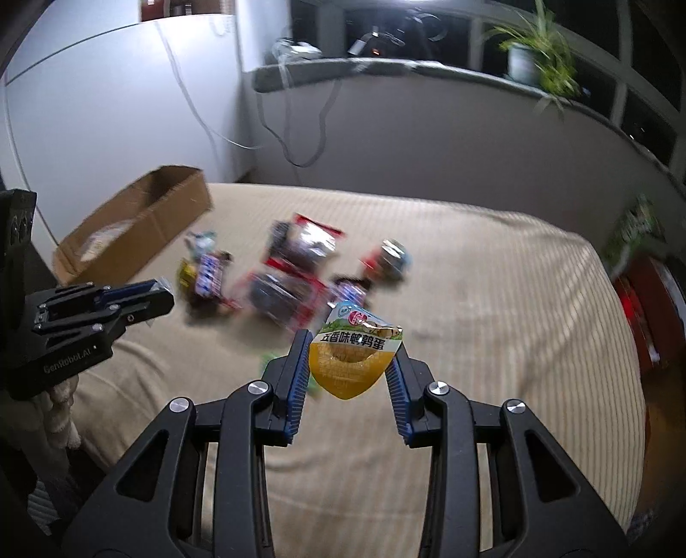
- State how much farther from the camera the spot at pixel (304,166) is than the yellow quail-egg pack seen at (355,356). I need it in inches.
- About 24.3 in.
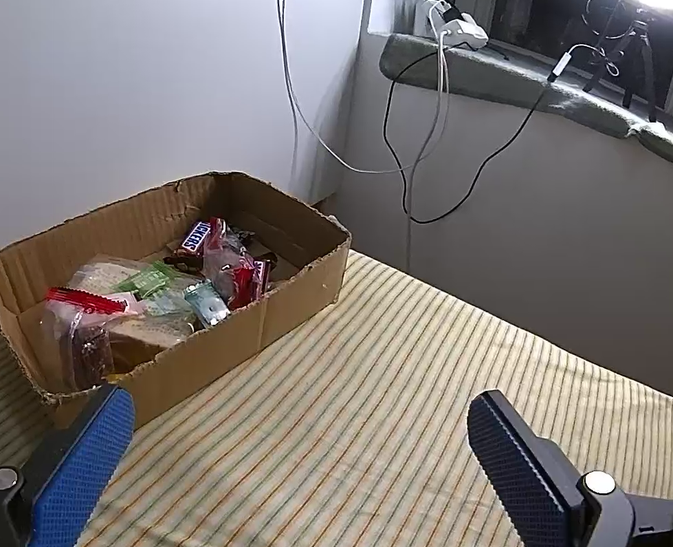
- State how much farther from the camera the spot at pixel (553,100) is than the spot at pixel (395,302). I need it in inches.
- About 6.2 in.
